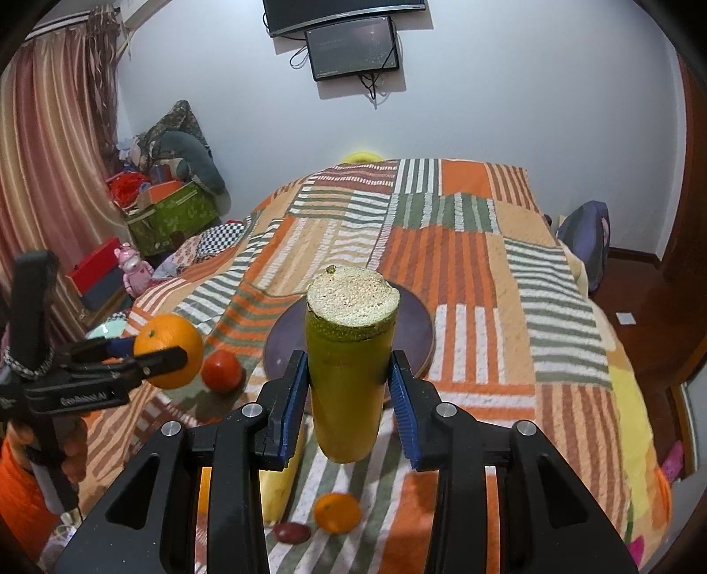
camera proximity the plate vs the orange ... the orange
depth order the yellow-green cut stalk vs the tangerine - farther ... the tangerine
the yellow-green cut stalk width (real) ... 3.0 centimetres
